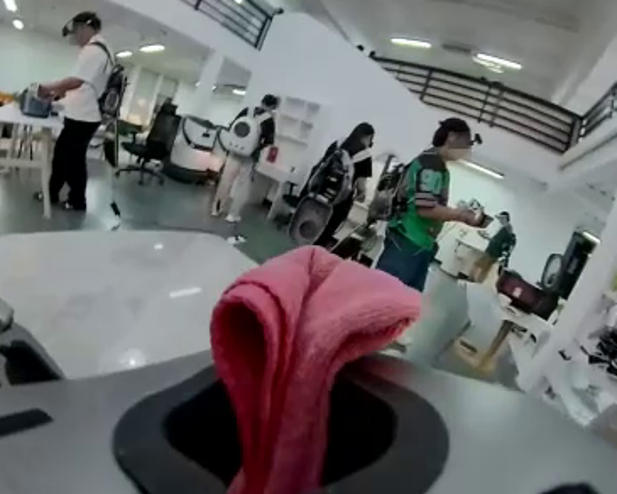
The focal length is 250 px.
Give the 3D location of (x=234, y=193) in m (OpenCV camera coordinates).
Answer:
(-0.841, -0.597, 2.742)

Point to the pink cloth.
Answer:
(300, 320)

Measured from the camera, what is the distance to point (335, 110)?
3182 mm

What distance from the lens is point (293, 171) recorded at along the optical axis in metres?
3.507

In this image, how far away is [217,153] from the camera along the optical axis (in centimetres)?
376.2

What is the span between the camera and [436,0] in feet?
11.150

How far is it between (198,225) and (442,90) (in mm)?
4377

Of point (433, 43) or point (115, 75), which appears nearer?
point (115, 75)

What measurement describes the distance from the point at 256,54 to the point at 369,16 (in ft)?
11.568

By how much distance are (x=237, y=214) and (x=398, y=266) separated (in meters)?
2.036

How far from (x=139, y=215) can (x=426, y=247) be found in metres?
2.321

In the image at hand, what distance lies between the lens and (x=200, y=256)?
0.628 m

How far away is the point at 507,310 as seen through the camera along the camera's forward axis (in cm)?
138.1

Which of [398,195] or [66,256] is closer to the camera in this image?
[66,256]

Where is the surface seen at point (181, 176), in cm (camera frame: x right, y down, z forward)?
(-179.1, -97.1, 323.5)

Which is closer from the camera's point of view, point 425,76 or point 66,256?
point 66,256

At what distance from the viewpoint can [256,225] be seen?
300.9 cm

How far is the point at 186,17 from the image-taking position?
2.309 meters
